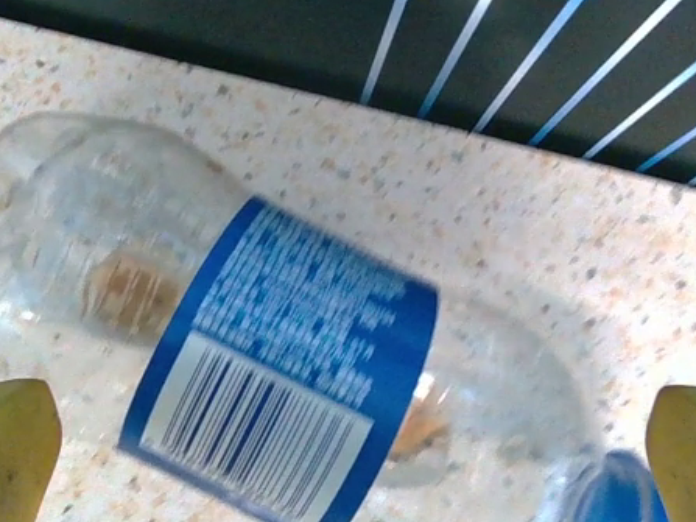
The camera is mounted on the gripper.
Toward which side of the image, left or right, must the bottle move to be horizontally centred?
Right.
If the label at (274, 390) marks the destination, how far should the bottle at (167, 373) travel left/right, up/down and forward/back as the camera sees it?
Right: 1.7 centimeters; down: 0.2 centimeters; back: 0.1 centimeters.
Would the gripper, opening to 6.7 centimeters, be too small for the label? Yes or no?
No.
